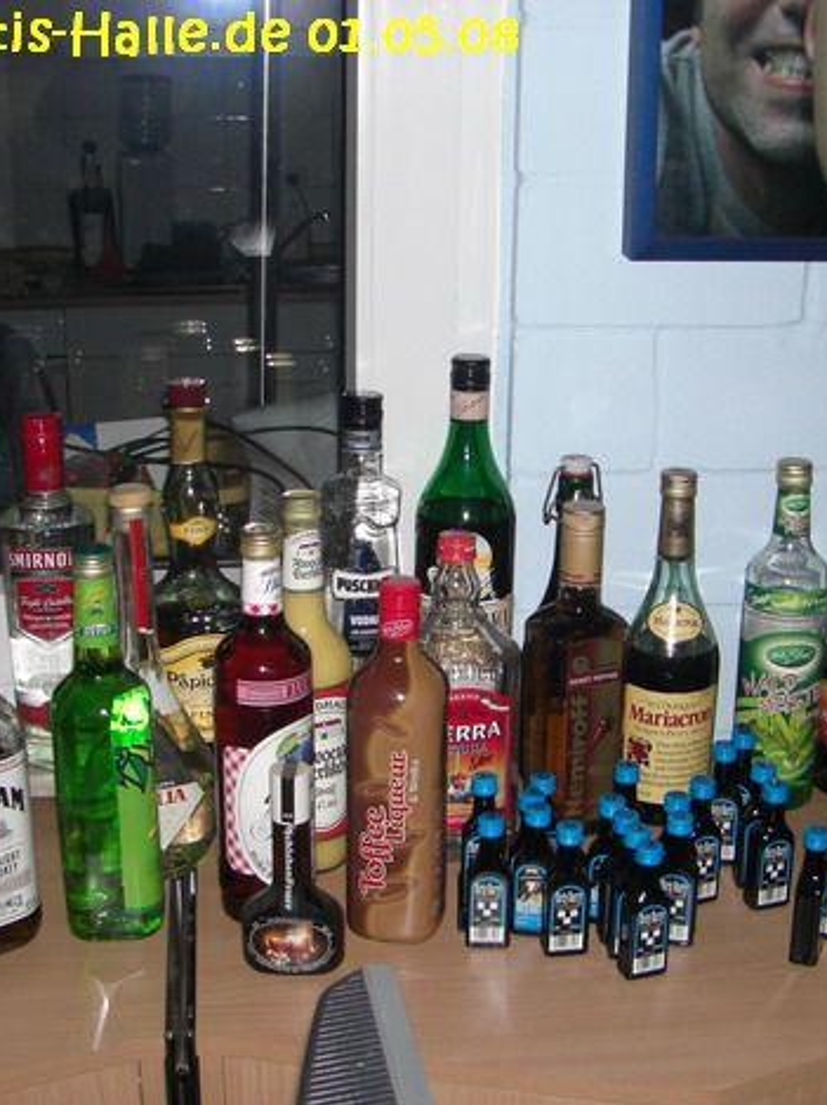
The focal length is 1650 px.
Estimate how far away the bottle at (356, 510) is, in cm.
146.1
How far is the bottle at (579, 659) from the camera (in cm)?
136.7
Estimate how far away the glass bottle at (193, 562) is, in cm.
142.8
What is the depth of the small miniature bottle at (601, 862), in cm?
122.4
